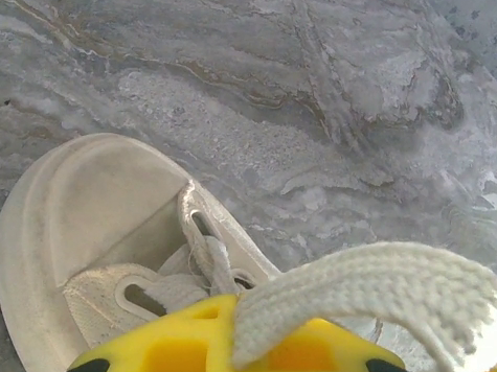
Operator: From the tips of the fingers, how far is it to the sneaker at 113,241? Tell me briefly.
Robot: 7.3 cm.
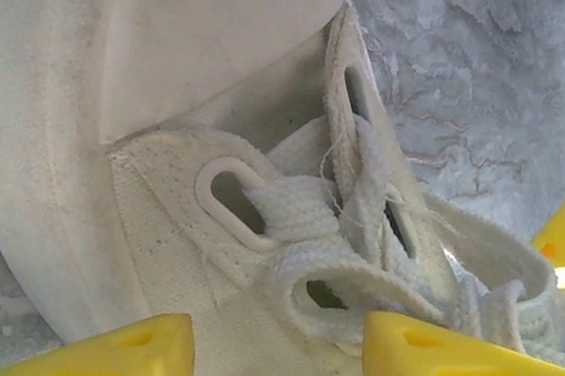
Operator: From the tips of the fingers, how far is it to the shoe at 179,141? Tell me briefly.
Robot: 4.0 cm.
